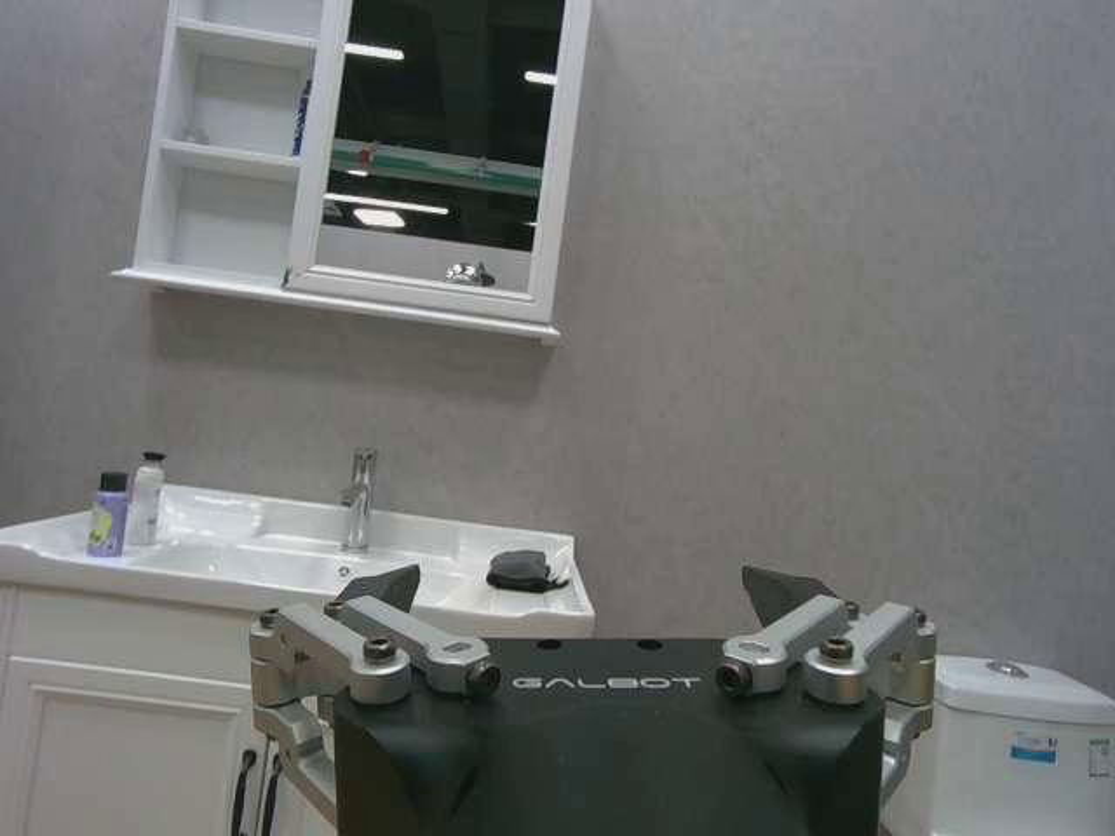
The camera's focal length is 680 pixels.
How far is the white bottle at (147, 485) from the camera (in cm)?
105.7
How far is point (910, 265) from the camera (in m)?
1.313
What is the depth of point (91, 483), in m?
1.272
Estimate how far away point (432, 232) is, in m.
1.247
